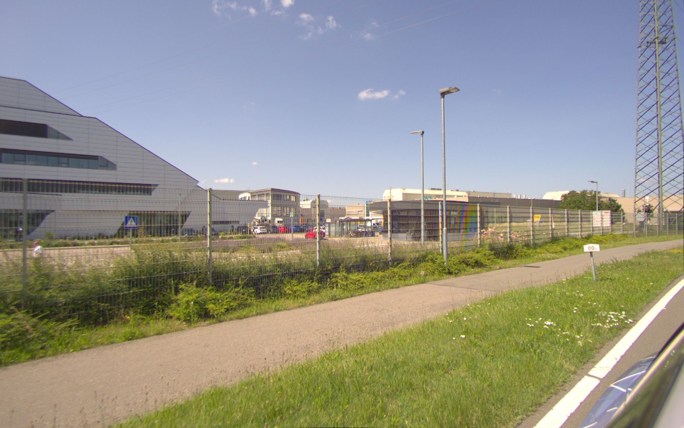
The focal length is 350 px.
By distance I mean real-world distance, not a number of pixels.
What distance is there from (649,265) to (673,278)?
1.75 m

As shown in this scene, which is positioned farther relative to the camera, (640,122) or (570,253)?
(640,122)

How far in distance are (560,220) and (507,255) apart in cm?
673

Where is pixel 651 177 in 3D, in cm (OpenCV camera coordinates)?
(4005, -400, 4507)

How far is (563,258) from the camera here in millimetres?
13478

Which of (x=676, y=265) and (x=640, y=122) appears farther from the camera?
(x=640, y=122)

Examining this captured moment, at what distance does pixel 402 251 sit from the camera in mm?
11224

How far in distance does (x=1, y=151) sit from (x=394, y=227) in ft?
213

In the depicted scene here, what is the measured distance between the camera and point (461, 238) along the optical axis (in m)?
12.2

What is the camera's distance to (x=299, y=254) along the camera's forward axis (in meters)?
7.81

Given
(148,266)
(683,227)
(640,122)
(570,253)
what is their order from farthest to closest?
(640,122)
(683,227)
(570,253)
(148,266)

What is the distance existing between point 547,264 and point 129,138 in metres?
64.8

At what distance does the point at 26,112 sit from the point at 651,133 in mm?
86469

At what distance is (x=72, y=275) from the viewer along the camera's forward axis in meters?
5.23

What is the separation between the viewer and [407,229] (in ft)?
33.4

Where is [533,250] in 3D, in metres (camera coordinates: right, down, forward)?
(8.30, 1.64, 14.95)

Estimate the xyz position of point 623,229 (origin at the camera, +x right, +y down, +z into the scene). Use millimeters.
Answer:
(22005, 1460, 27190)

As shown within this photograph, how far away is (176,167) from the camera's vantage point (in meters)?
63.4

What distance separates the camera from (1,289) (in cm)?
468

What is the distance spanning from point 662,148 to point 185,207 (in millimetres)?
71913

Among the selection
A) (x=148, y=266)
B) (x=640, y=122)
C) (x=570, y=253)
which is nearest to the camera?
(x=148, y=266)

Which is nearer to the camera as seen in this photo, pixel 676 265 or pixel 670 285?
pixel 670 285

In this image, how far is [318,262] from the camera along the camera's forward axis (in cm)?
809
